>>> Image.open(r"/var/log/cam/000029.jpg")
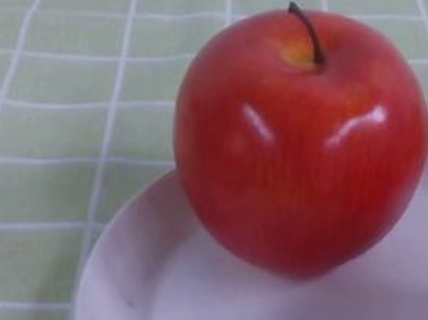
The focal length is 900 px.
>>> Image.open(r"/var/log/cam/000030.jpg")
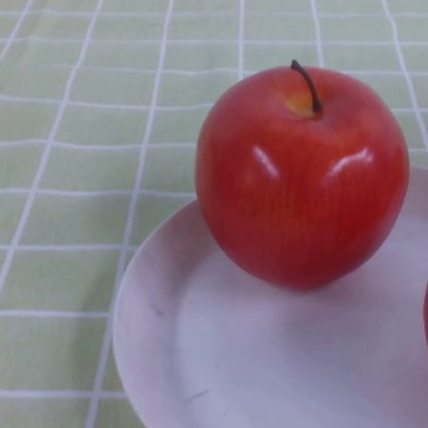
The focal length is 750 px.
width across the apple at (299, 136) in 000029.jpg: 0.08 metres.
